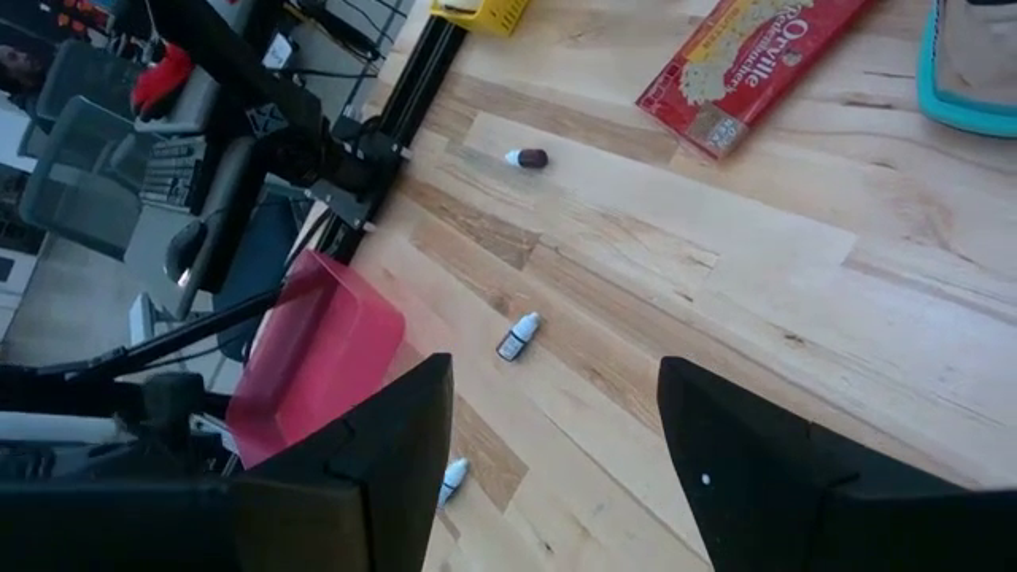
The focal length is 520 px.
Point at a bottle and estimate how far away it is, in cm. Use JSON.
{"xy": [520, 334], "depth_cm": 44.6}
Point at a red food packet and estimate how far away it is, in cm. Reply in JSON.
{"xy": [757, 42], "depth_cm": 37.5}
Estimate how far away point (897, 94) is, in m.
0.320
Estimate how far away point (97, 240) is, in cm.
167.0
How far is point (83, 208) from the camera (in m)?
1.636
